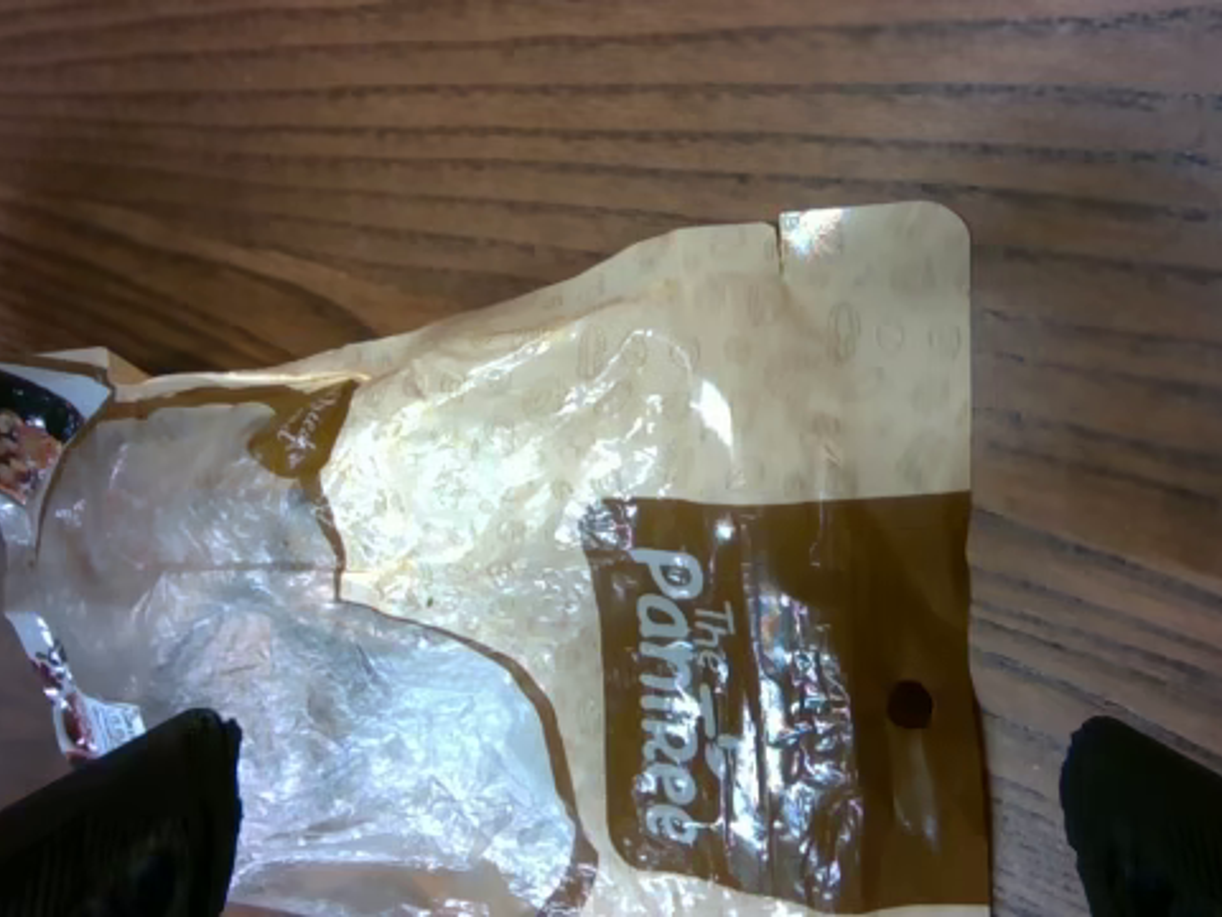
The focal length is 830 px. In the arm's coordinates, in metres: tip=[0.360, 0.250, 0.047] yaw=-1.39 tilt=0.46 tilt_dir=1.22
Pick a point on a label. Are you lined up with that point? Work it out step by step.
Label: at (793, 739)
Going straight down, the gripper lands at: (771, 627)
Error right in the picture ≈ 0.004 m
Error up in the picture ≈ -0.019 m
Picture right, in the arm's axes = (cos(yaw), sin(yaw)) = (cos(-1.39), sin(-1.39)) = (0.180, -0.984)
Picture up, in the arm's axes = (-sin(yaw), cos(yaw)) = (0.984, 0.180)
Move = error right × picture right + error up × picture up = 0.004 × (0.180, -0.984) + (-0.019) × (0.984, 0.180) = (-0.018, -0.007) m
Target = tip + move = (0.360, 0.250) + (-0.018, -0.007) = (0.342, 0.243) m
Distance to move = √((-0.018)² + (-0.007)²) = 0.019 m
Lined up (within 0.02 m)? 0.019 < 0.02, so yes
